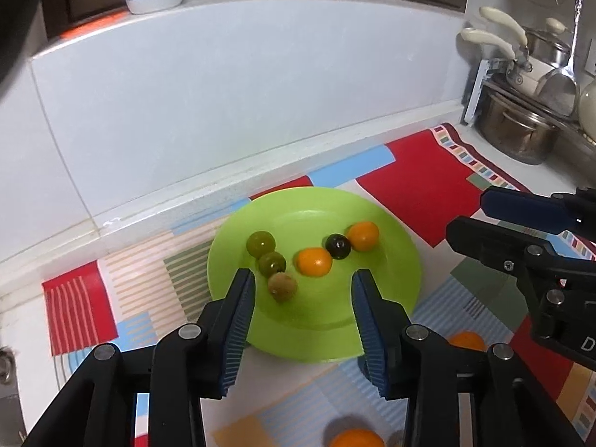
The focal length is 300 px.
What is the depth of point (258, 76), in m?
0.299
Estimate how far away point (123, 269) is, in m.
0.282
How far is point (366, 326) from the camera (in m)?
0.093
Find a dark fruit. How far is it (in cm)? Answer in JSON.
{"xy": [338, 246], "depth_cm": 30.3}
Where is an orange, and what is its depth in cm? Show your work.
Pixel: (314, 263)
Opposite edges: (292, 262), (332, 262)
Span in pixels = 332 - 292 = 40 px
Real span: about 3.9 cm
Distance from the camera = focal length * real span / span in pixels = 300 * 3.9 / 40 = 29.2 cm
